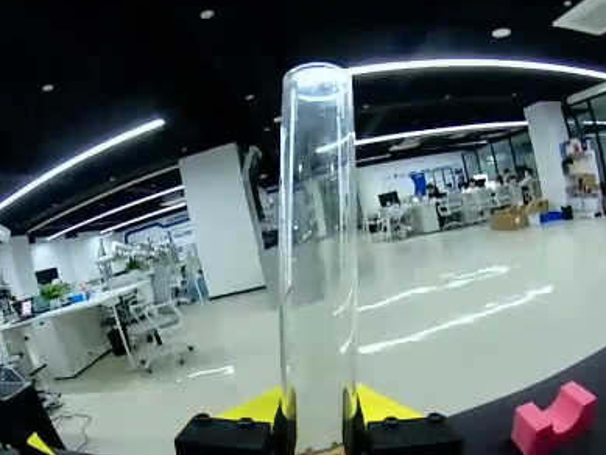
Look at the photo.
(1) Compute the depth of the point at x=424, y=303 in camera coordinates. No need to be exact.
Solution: 2.90 m
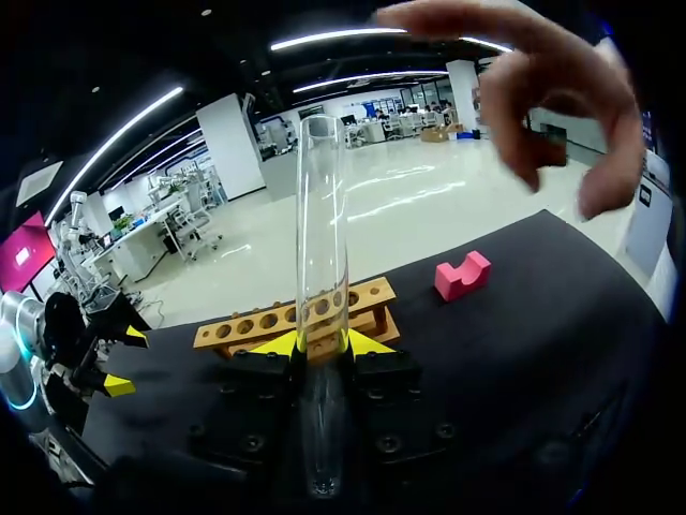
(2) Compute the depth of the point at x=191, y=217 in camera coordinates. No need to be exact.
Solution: 2.75 m
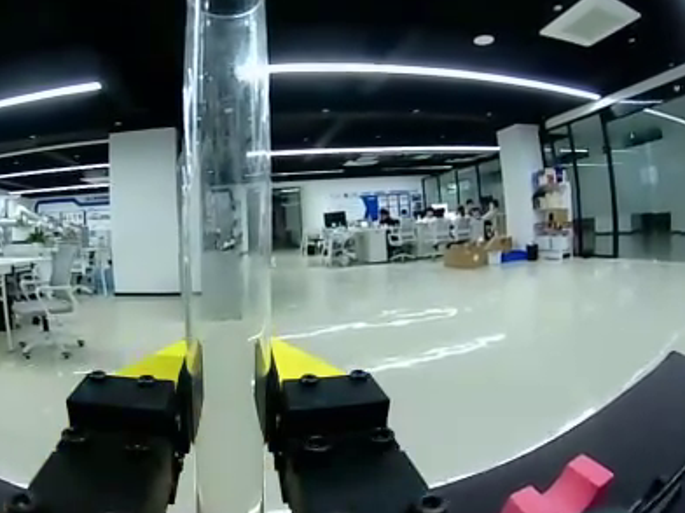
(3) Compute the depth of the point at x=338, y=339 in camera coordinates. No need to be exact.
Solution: 3.02 m
